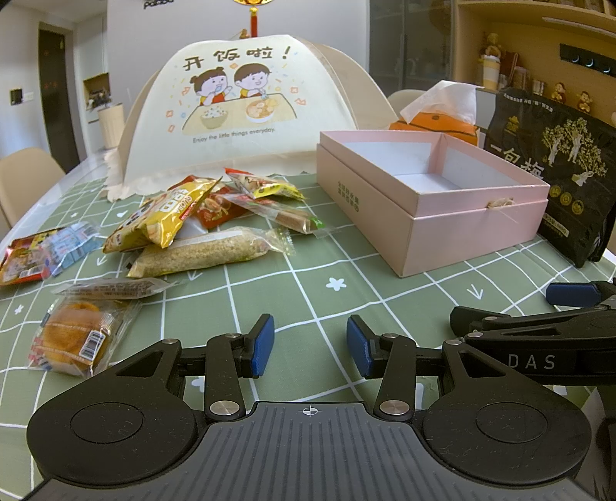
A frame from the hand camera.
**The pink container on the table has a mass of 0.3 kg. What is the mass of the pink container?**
The pink container has a mass of 0.3 kg.

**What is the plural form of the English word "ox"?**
Oxen

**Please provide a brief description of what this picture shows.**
A black robotic gripper faces a table with a green checked cloth, on which there are several packaged snacks, an open box and a printed cover.

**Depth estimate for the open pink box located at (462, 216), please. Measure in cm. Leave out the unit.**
19.0

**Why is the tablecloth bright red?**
The tablecloth is not red; it is green with white lines.

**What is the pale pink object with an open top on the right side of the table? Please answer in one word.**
Box

